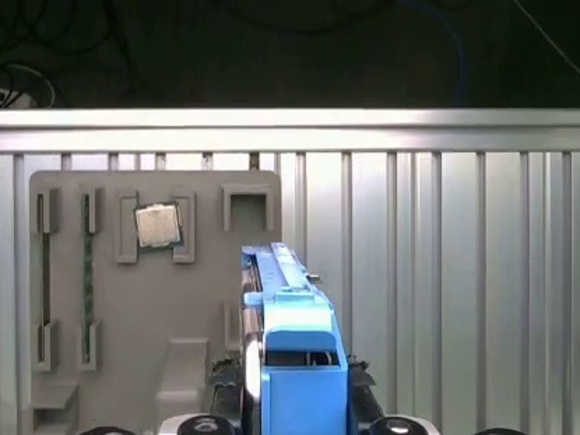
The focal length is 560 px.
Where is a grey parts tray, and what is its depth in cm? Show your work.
Location: (134, 251)
Edges: (152, 429), (156, 171)
Size in pixels = √((156 − 152)² + (429 − 171)²) = 258 px
Actual size ≈ 21.7 cm
Depth = focal length × actual size / size in pixels = 560 × 21.7 / 258 = 47.1 cm
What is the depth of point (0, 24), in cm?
126.4
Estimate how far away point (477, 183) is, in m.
0.483
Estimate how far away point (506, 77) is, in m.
1.300
